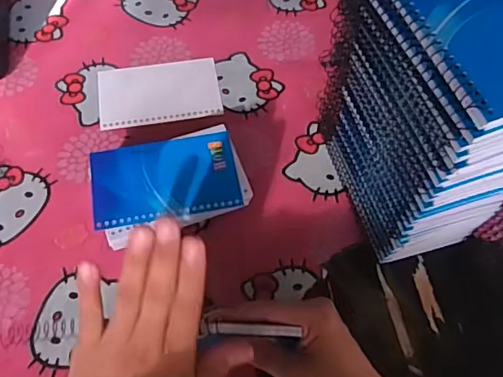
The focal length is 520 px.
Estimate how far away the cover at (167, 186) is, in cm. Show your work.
Endpoints: (91, 192), (237, 168)
Actual size ≈ 13.3 cm
Size in pixels = √((237 − 91)² + (192 − 168)²) = 148 px
Depth = focal length × actual size / size in pixels = 520 × 13.3 / 148 = 46.7 cm
